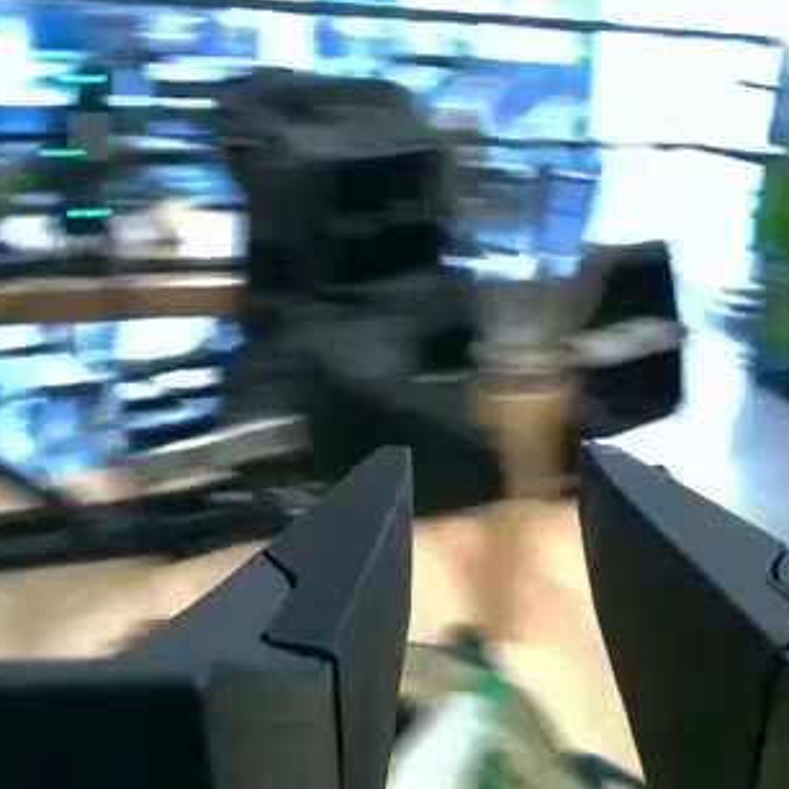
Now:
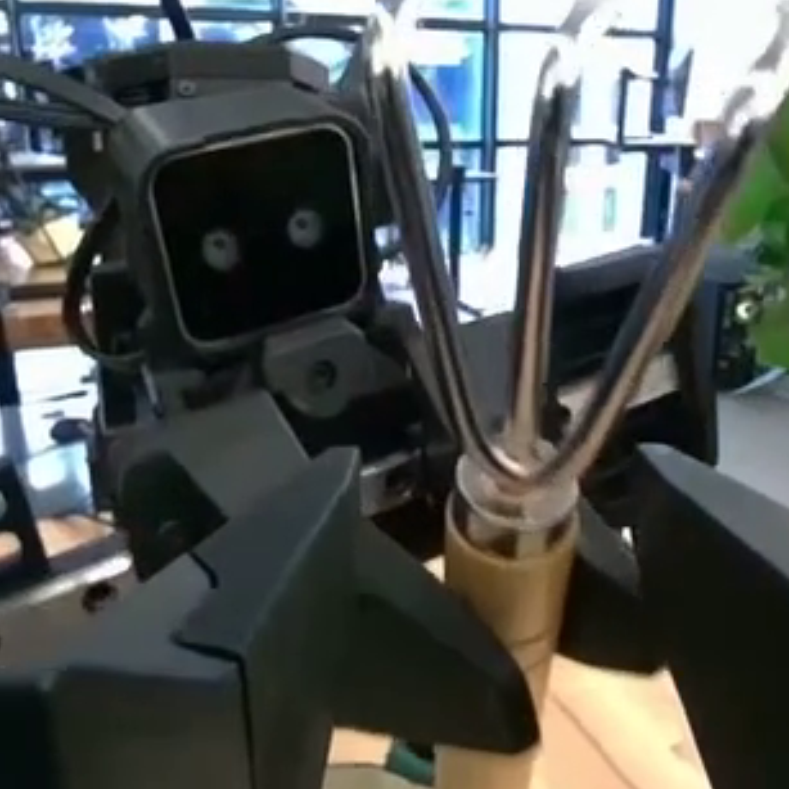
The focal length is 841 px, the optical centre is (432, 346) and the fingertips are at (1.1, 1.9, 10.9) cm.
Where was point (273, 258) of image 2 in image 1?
[383, 235]
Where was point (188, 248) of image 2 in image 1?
[326, 225]
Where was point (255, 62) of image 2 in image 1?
[373, 94]
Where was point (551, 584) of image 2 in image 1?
[544, 418]
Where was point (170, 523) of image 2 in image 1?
[301, 416]
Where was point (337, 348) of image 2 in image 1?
[419, 297]
